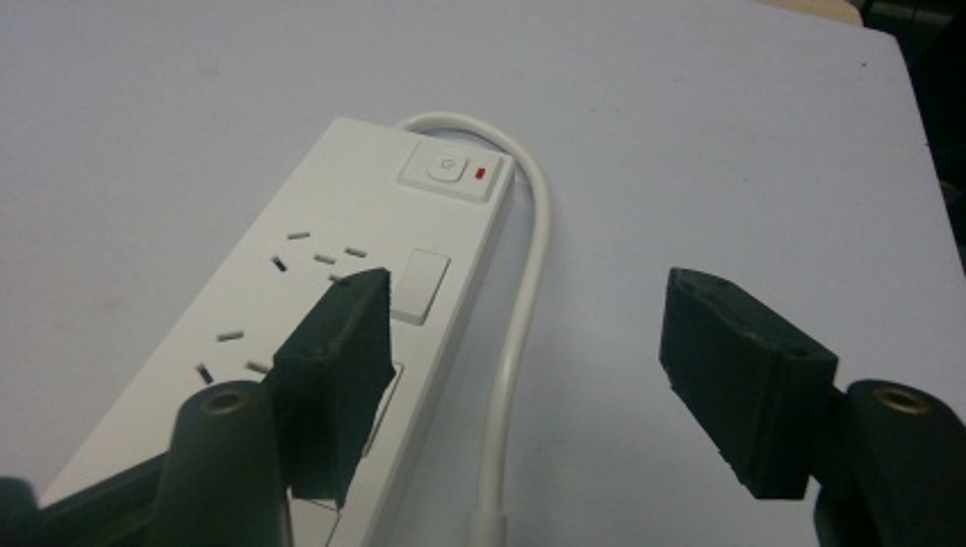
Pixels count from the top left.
(1) Is the square power button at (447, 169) too wide to fit in the gripper, which opens to 59 mm? Return JSON.
Solution: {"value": false}
(2) Along the camera's axes, how far is it from the square power button at (447, 169) to the power strip at (390, 201) in each of left/right, up/down and forward/back? Give it in mm. Count right and up and forward as positive. Return JSON.
Solution: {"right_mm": -22, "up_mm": -14, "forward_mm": -8}
